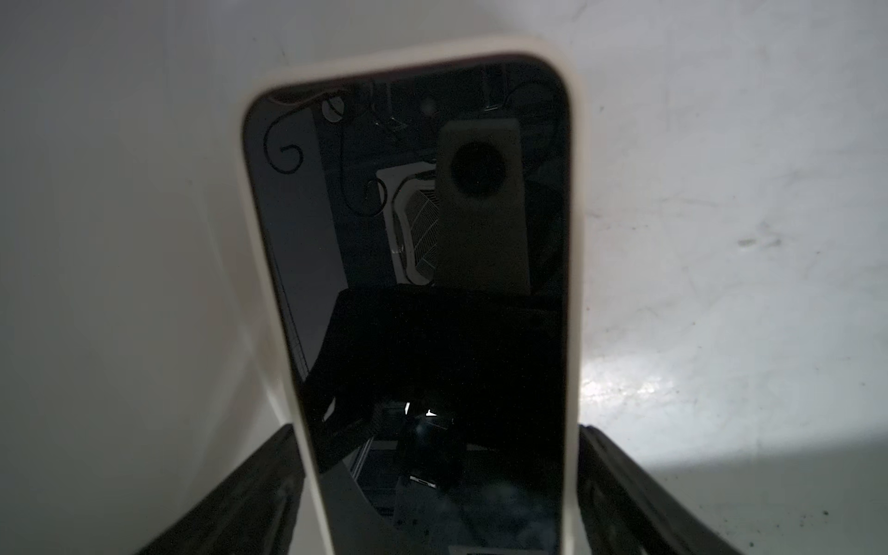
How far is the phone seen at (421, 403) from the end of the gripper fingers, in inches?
0.6

